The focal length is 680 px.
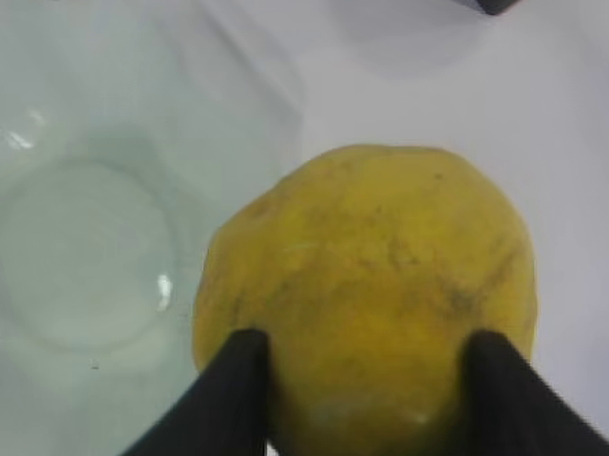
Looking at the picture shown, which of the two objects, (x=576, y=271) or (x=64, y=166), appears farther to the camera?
(x=64, y=166)

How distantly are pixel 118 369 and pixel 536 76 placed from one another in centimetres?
23.6

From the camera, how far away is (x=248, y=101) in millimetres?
322

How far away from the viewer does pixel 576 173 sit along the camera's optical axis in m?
0.302

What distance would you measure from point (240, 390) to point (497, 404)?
0.118ft

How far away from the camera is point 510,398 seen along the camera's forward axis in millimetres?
92

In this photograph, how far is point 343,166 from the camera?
0.128m

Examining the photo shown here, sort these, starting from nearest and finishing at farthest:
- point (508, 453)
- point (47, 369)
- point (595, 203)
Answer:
1. point (508, 453)
2. point (595, 203)
3. point (47, 369)

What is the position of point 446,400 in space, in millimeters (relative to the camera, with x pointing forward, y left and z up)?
(101, -21, -26)

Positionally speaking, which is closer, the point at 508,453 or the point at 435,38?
the point at 508,453

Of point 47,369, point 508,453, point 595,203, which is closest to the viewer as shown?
point 508,453

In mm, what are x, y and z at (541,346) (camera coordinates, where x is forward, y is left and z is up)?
(305, -108, -54)

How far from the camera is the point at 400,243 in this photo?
0.113 metres

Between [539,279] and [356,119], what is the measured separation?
11.2cm

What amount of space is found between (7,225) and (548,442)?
1.009 feet

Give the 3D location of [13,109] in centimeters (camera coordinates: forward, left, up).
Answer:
(32.0, 13.2, 5.4)

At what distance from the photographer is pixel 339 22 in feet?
1.036

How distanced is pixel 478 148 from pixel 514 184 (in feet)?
0.076

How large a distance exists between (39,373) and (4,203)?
0.082 m

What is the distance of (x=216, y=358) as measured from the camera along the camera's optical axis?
109mm

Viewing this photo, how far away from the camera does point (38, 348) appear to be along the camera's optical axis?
334mm

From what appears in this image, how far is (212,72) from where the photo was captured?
324 mm

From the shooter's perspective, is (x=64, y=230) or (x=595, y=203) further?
(x=64, y=230)
